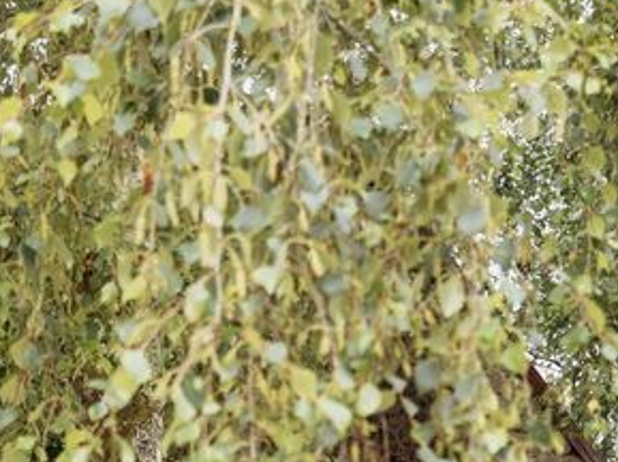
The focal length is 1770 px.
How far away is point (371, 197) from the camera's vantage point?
377 centimetres

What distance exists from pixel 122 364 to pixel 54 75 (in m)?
2.00

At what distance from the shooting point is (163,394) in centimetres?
377

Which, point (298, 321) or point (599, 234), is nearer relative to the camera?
point (298, 321)

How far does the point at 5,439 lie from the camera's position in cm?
682

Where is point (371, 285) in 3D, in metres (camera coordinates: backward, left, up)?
(-3.70, -0.13, -0.11)

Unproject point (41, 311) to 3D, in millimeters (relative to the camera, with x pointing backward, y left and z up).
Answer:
(-5340, 798, -240)

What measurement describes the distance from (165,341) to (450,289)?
2702mm

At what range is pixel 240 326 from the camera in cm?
391

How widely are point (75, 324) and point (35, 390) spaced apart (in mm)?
919

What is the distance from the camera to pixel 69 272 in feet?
19.2

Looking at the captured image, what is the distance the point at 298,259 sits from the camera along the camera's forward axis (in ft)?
12.4

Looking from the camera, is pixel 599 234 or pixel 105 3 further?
pixel 599 234

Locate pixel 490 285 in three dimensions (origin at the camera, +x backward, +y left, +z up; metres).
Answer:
(-4.20, -0.43, -0.13)

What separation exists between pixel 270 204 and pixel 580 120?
2217mm

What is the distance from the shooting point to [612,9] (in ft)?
18.9

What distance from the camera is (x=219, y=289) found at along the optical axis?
345cm

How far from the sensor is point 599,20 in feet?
19.5

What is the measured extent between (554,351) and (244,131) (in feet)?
36.5

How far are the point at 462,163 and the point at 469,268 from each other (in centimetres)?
31

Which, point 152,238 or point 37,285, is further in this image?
point 37,285
